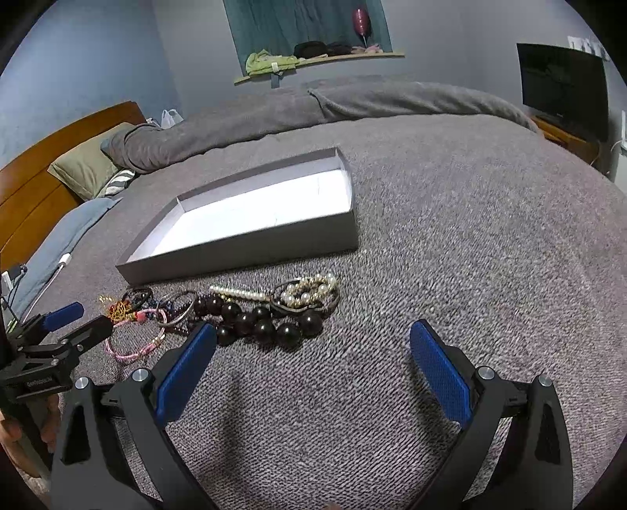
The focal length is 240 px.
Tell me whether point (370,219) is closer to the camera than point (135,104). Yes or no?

Yes.

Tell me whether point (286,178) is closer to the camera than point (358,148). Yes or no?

Yes.

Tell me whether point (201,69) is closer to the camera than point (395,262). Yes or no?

No.

